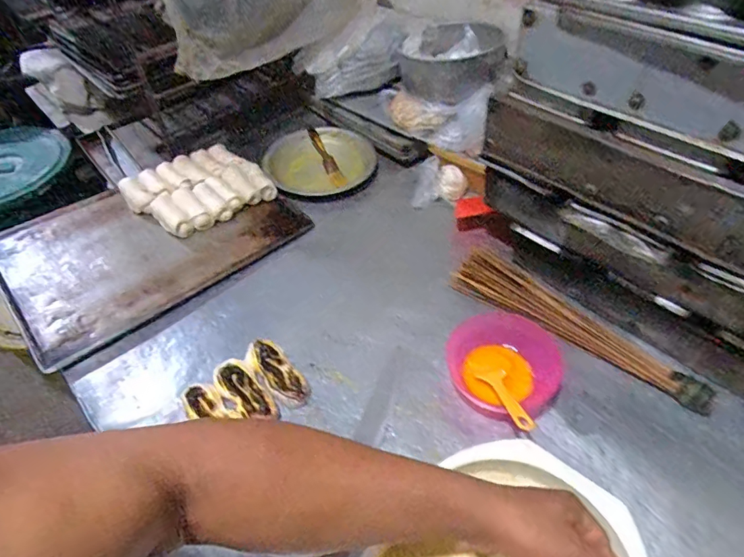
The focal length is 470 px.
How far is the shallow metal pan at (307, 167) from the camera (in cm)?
92.1
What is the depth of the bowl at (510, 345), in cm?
61.6
